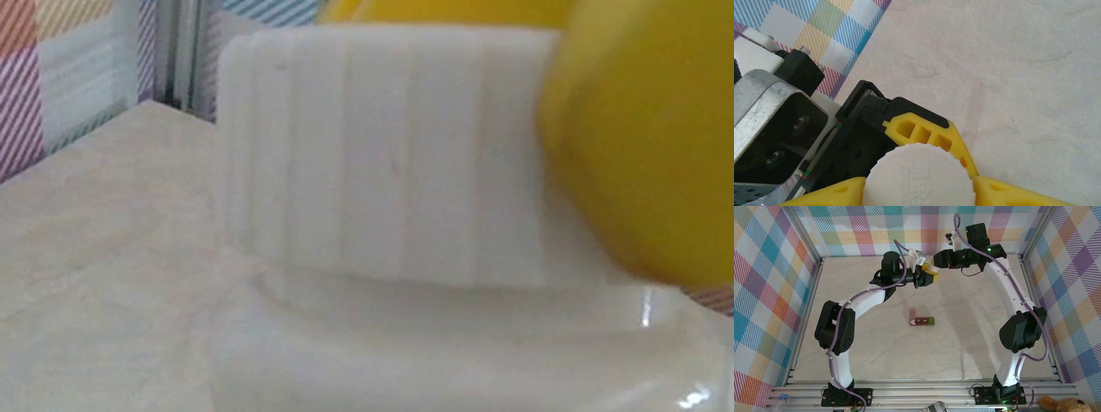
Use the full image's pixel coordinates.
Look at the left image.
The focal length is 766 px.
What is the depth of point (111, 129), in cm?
61.6
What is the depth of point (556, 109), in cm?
4.9
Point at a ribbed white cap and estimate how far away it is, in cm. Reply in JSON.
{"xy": [395, 170], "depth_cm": 4.8}
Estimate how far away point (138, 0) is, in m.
0.64
